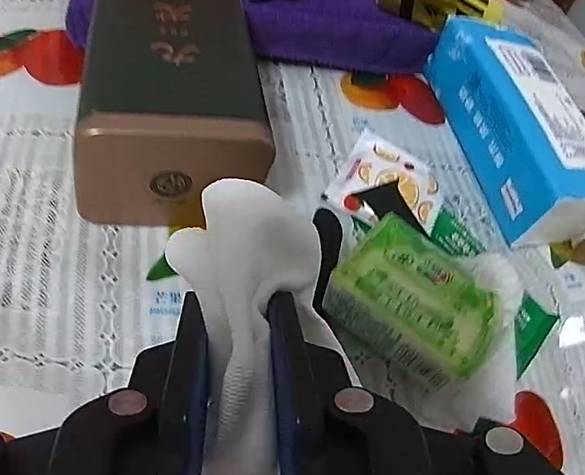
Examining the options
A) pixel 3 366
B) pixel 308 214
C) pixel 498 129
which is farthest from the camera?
pixel 498 129

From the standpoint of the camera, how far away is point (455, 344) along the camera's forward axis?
19.0cm

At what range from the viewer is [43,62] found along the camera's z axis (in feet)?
0.822

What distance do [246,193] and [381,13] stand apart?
12.67 inches

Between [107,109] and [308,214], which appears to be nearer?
[107,109]

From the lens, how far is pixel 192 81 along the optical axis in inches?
7.50

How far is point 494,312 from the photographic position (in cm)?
20.5

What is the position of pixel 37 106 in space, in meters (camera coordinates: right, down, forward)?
(-0.138, -0.069, 0.234)

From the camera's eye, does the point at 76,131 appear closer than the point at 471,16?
Yes

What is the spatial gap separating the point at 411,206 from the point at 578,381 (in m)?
0.150

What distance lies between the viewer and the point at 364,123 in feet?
1.004

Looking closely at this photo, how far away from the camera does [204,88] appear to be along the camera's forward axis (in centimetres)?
19.1

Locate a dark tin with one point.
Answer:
(169, 83)

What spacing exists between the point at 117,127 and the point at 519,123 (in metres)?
0.224

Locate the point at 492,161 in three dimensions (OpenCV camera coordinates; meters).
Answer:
(0.128, -0.045, 0.293)

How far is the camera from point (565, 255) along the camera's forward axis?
29.9cm

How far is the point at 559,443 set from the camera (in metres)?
0.225

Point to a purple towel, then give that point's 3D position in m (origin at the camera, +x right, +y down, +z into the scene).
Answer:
(325, 19), at (0.023, -0.138, 0.293)

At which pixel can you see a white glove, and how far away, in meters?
(245, 267), 0.112 meters

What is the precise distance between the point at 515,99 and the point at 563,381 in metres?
0.172
